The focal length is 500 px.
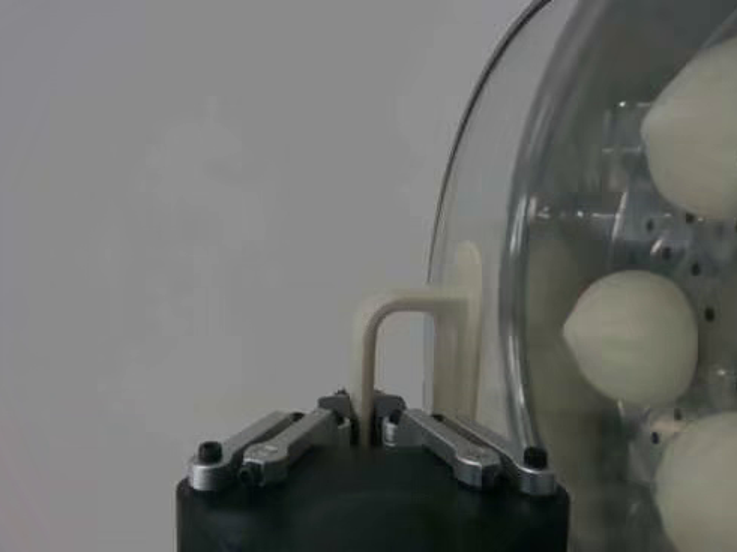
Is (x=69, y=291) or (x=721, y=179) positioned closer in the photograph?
(x=721, y=179)

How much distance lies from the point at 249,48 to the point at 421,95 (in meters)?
0.180

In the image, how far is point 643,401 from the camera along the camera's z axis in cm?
26.3

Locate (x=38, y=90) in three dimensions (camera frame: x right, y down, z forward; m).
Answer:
(-0.333, -0.187, 0.475)

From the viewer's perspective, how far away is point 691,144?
0.707 feet

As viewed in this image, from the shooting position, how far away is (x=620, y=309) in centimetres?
27.0

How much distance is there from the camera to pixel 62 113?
47.9cm

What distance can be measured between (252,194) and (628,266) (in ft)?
1.162

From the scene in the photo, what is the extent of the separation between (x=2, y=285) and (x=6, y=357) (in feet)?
0.256

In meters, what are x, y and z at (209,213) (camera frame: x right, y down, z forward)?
(-0.167, -0.065, 0.509)

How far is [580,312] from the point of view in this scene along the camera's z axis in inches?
11.32

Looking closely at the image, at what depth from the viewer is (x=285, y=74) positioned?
1.640 feet

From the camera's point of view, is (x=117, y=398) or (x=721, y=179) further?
(x=117, y=398)

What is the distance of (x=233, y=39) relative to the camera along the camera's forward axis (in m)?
0.488

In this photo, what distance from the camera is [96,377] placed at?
1.675 ft

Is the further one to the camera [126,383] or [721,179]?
[126,383]

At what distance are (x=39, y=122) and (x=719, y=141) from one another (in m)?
0.557
